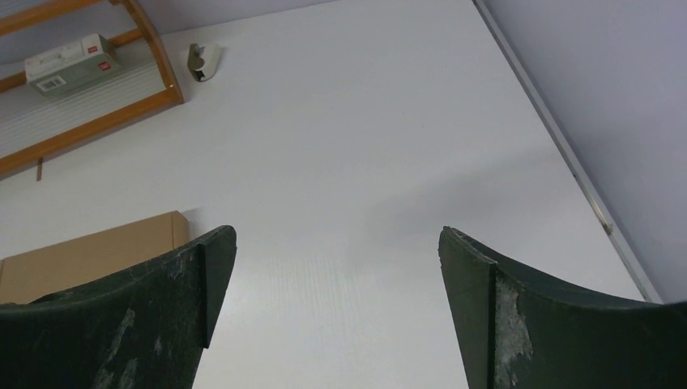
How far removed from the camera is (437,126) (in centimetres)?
46.9

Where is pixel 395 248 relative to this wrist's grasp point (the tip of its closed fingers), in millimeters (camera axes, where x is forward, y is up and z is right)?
(247, -44, 57)

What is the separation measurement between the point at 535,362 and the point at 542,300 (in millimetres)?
14

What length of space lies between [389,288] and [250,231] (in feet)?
0.574

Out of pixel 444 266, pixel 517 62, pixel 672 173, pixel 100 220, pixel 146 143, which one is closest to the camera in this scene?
pixel 444 266

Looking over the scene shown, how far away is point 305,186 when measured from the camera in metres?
0.441

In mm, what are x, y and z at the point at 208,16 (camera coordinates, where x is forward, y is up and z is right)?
(593, 299, -240)

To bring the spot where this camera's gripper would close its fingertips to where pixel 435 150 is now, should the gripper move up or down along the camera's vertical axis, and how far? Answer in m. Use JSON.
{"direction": "up", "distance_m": 0.073}

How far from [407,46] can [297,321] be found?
1.401 feet

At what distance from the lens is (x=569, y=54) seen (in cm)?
45.1

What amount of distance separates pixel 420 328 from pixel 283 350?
0.460 ft

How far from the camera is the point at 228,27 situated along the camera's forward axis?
1.947ft

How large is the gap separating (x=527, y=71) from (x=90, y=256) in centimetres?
64.4

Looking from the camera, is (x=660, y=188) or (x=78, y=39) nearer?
(x=660, y=188)

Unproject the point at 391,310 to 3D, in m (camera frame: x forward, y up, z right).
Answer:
(0.366, -0.123, 0.044)

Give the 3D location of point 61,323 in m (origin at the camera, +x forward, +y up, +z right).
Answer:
(0.061, -0.023, -0.051)

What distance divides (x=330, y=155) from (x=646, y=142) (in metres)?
0.352

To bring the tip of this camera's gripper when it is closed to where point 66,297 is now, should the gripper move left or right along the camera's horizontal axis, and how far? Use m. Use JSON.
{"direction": "left", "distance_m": 0.060}

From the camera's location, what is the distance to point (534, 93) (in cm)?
50.5

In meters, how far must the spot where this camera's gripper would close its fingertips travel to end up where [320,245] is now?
0.260

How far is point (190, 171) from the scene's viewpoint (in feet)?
1.524

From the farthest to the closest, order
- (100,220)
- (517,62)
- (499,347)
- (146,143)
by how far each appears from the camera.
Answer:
(517,62)
(146,143)
(100,220)
(499,347)

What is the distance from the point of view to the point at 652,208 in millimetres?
378

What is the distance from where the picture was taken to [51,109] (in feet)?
1.731

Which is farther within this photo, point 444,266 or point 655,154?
point 655,154

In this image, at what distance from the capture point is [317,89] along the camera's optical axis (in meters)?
0.514

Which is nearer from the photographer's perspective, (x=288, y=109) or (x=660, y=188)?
(x=660, y=188)
